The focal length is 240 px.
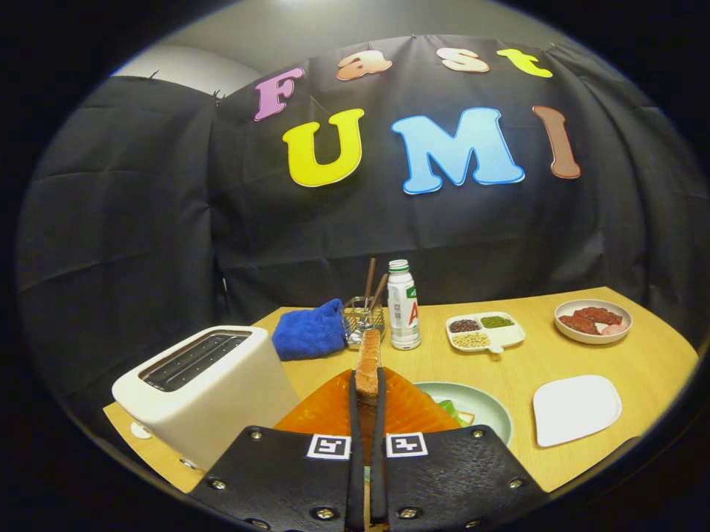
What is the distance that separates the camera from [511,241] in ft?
1.858

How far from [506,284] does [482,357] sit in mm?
341

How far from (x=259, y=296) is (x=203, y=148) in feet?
2.728

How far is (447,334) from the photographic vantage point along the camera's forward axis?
19.17 inches

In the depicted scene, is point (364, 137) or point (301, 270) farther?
point (301, 270)

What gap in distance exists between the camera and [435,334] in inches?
19.74

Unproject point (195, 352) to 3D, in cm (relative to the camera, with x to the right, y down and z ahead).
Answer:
(-18.8, 11.3, 21.2)

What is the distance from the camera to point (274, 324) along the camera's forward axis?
694 millimetres

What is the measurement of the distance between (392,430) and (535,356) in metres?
0.414

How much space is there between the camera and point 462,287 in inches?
25.35

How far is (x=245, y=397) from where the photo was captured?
184mm

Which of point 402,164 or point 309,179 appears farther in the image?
point 309,179

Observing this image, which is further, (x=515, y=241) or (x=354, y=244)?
(x=354, y=244)

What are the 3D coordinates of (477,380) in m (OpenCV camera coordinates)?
(0.193, 0.212, 0.302)

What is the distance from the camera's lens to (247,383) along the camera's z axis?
19.4 cm

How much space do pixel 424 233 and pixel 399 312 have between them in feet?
1.032

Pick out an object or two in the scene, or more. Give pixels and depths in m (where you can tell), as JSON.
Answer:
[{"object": "bread slice", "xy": [368, 363]}, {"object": "plate", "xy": [490, 411], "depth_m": 0.204}]

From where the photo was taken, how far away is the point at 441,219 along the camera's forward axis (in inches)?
24.55
